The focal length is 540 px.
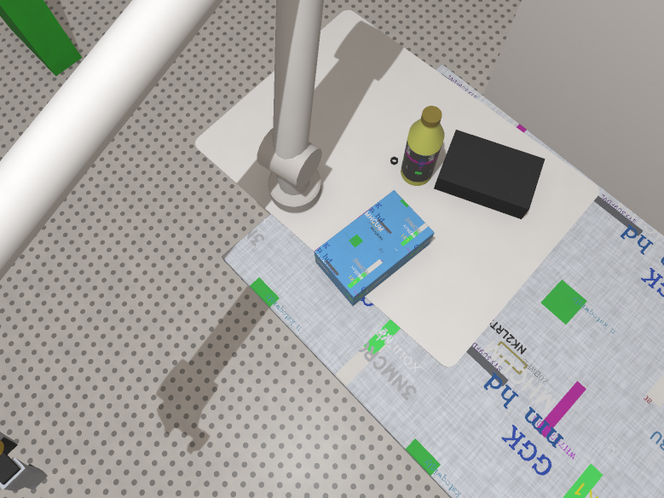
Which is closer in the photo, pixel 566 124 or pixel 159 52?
pixel 159 52

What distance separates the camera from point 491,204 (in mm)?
943

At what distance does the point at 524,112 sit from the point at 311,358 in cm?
90.4

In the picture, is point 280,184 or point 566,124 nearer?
point 280,184

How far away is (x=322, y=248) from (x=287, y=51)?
0.33 metres

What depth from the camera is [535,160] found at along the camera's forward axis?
3.082ft

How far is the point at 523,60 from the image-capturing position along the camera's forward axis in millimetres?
1299

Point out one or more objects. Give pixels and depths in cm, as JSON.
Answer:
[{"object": "box", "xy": [373, 247], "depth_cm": 87.5}, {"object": "bottle", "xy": [423, 147], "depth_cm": 85.5}]

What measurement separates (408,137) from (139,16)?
518 mm

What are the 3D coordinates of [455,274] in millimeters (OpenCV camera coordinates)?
(209, 43, 919)

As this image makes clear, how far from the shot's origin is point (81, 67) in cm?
43.1

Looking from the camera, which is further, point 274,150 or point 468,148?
point 468,148

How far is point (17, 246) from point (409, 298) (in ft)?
2.02

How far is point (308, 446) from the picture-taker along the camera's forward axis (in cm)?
151.6

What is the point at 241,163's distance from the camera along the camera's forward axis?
99.9 cm

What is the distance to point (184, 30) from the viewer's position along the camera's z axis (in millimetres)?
451

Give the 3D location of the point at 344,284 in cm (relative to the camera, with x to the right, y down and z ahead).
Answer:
(2.0, 5.6, 85.5)

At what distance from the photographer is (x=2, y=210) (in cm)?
41.2
